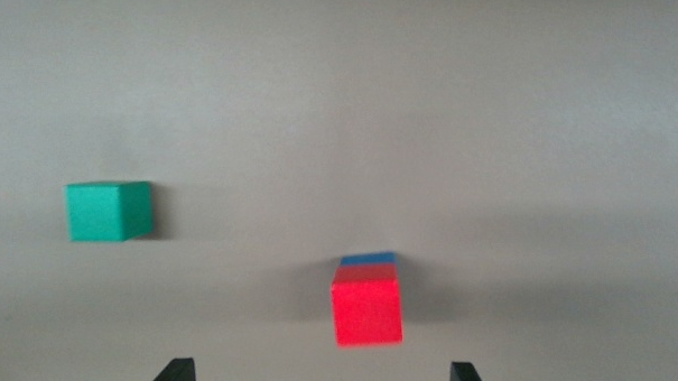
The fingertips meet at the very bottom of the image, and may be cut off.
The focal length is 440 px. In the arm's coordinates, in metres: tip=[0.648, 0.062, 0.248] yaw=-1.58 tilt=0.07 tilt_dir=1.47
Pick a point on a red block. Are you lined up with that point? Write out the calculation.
Red block: at (364, 290)
Going straight down, the gripper lands at: (359, 249)
Offset right in the picture ≈ 0.008 m
Offset up in the picture ≈ -0.012 m
Picture right, in the arm's axes = (cos(yaw), sin(yaw)) = (cos(-1.58), sin(-1.58)) = (-0.009, -1.000)
Picture up, in the arm's axes = (-sin(yaw), cos(yaw)) = (1.000, -0.009)
Move = offset right * picture right + offset up * picture up = 0.008 * (-0.009, -1.000) + (-0.012) * (1.000, -0.009) = (-0.012, -0.008) m
New position = tip + move = (0.648, 0.062) + (-0.012, -0.008) = (0.636, 0.054) m
Length of the move = sqrt((-0.012)^2 + (-0.008)^2) = 0.014 m
Lined up (within 0.02 m)? 0.014 < 0.02, so yes
